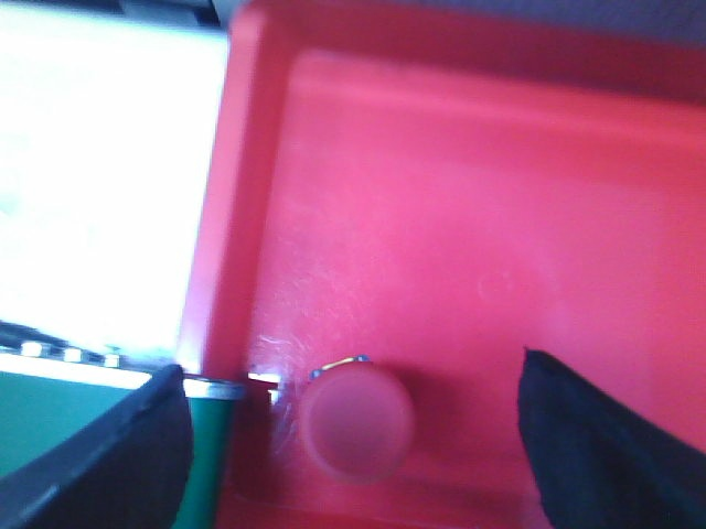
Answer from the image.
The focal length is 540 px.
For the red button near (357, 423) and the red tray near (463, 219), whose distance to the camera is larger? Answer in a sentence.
The red tray is further away.
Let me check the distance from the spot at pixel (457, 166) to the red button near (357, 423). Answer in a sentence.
The distance is about 14.7 cm.
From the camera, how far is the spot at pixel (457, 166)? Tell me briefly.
Around 27.1 cm.
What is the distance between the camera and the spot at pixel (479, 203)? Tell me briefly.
26.8 cm or so.
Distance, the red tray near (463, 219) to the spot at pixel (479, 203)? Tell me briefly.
Roughly 1.2 cm in a straight line.
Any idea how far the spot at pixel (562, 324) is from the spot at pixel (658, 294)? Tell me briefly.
Looks like 4.9 cm.
